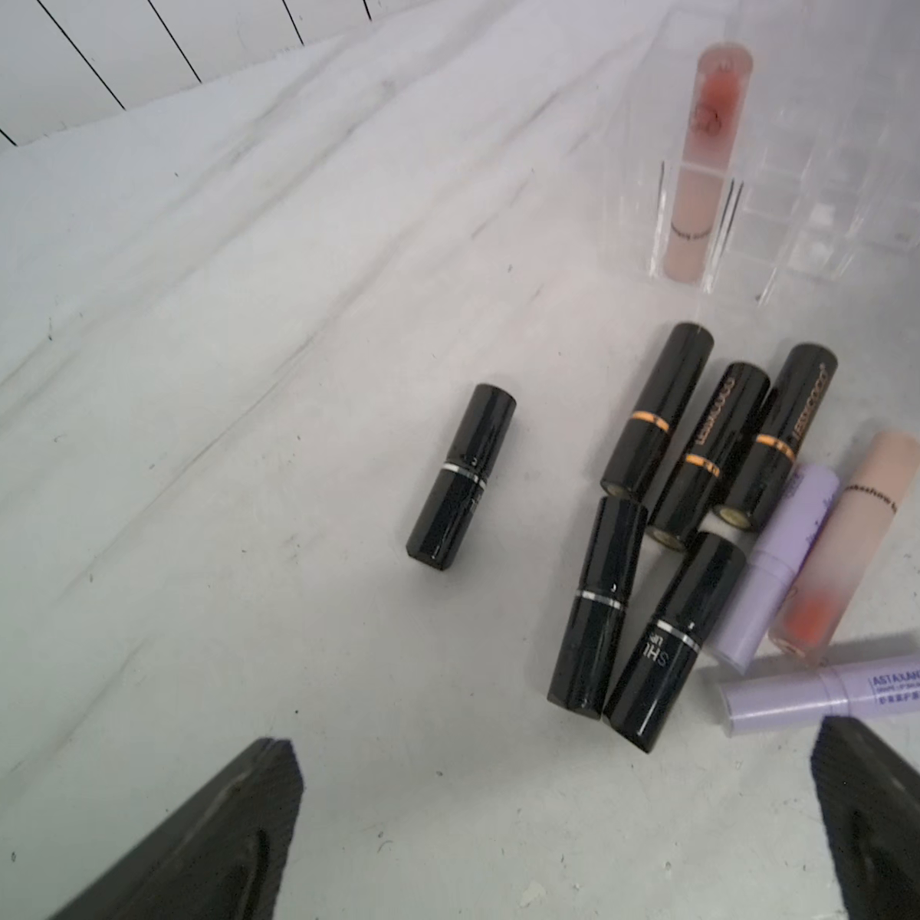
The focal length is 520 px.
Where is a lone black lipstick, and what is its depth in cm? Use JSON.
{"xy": [460, 476], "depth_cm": 21.0}
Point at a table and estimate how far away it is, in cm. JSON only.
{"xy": [162, 396], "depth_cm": 25.5}
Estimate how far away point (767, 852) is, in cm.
17.0
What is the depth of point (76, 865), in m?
0.188
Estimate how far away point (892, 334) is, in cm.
22.8
